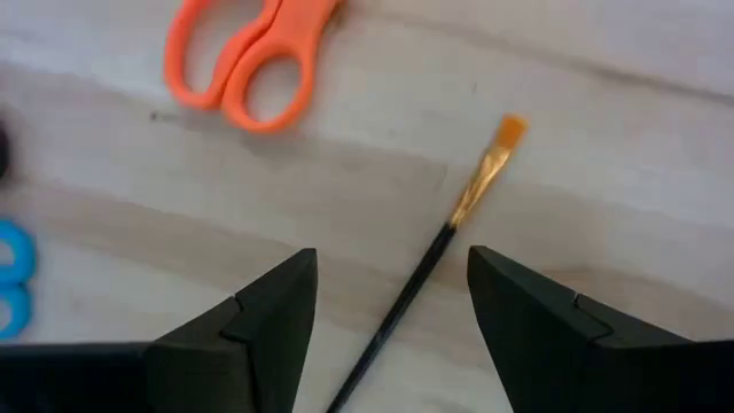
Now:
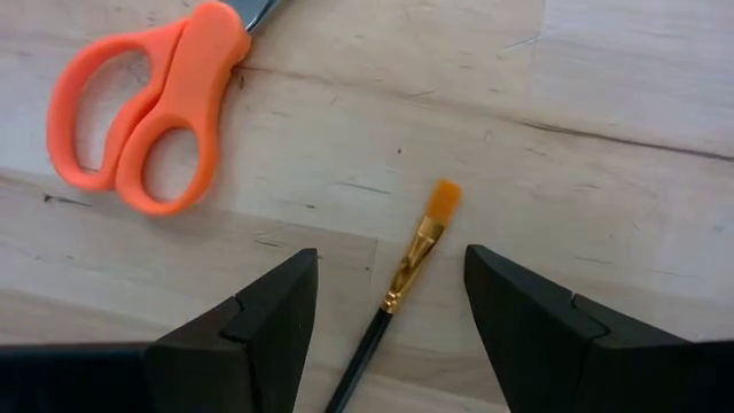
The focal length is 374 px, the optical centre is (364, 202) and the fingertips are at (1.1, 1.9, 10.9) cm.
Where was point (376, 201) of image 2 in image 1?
[450, 130]
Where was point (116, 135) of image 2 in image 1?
[227, 60]
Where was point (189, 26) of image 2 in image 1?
out of view
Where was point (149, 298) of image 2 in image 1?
[237, 207]
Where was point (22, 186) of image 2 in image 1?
[135, 102]
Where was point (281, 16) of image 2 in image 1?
out of view
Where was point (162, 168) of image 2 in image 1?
[262, 91]
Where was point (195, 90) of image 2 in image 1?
[302, 23]
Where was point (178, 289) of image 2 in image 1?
[264, 200]
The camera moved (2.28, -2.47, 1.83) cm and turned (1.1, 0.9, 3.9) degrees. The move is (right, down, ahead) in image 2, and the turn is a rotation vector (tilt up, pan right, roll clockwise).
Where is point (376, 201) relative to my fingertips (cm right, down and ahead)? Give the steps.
Same point in image 1: (450, 130)
Lens distortion: small
With the camera's turn undone = (450, 130) rotated by (-1.1, -0.9, -3.9) degrees = (439, 132)
Shift in y = 132 - 201 = -69 px
Pixels from centre = 132 - 202 = -70 px
Depth = (focal length * move down - pixels from centre * move ahead) / shift = (374 * (-2.47) - (-70) * 1.83) / (-69) = (-923.78 - (-128.1)) / (-69) = -795.68 / (-69) = 11.5 cm
Right of the camera = (x - centre x) * depth / focal length = (376 - 364) * 11.5 / 374 = 0.4 cm
Down from the camera = (y - centre y) * depth / focal length = (201 - 202) * 11.5 / 374 = 0.0 cm
From the fingertips = (right, down, depth) - fingertips = (0.4, 0.0, 11.5) - (1.1, 1.9, 10.9) = (-0.7, -1.9, 0.6) cm
Between the fingers? maybe
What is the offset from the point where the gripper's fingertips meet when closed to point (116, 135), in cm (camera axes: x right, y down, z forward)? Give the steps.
Same point in image 1: (227, 60)
Lens distortion: small
With the camera's turn undone = (227, 60) rotated by (-1.1, -0.9, -3.9) degrees = (212, 77)
Shift in x = 212 - 116 = 96 px
Pixels from centre = 212 - 364 = -152 px
Depth = (focal length * move right - pixels from centre * move ahead) / shift = (374 * 2.28 - (-152) * 1.83) / 96 = (852.72 - (-278.16)) / 96 = 1130.88 / 96 = 11.8 cm
Right of the camera = (x - centre x) * depth / focal length = (116 - 364) * 11.8 / 374 = -7.8 cm
Down from the camera = (y - centre y) * depth / focal length = (135 - 202) * 11.8 / 374 = -2.1 cm
From the fingertips = (right, down, depth) - fingertips = (-7.8, -2.1, 11.8) - (1.1, 1.9, 10.9) = (-8.9, -4.0, 0.9) cm
Between the fingers? no
